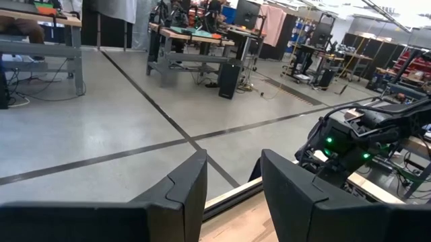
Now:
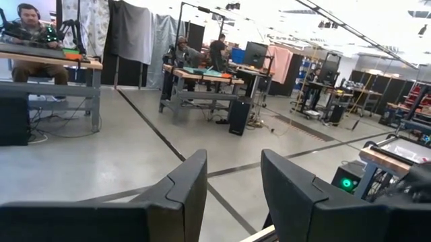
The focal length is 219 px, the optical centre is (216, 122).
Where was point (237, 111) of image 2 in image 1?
[227, 74]
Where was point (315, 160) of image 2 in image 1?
[302, 123]
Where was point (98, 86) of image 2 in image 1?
[79, 46]
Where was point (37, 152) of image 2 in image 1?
[20, 116]
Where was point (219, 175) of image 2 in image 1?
[209, 137]
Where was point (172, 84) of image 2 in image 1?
[159, 45]
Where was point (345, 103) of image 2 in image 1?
[335, 67]
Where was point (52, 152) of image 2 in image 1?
[36, 116]
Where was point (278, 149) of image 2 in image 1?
[267, 113]
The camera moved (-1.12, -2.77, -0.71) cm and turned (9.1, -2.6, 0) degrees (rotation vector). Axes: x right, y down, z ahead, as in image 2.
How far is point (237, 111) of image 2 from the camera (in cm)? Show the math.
Same point in image 1: (227, 74)
Lens distortion: small
With the camera's turn undone = (227, 74) rotated by (-9.1, 2.6, 0) degrees = (237, 109)
Shift in y = 109 - 111 = -2 px, too small to triangulate
Depth by eye: about 377.6 cm
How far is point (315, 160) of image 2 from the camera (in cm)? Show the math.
Same point in image 1: (302, 123)
Lens distortion: small
With the camera's turn undone = (302, 123) rotated by (-9.1, 2.6, 0) degrees = (315, 158)
Shift in y = 158 - 160 = -2 px, too small to triangulate
Depth by eye: about 340.7 cm
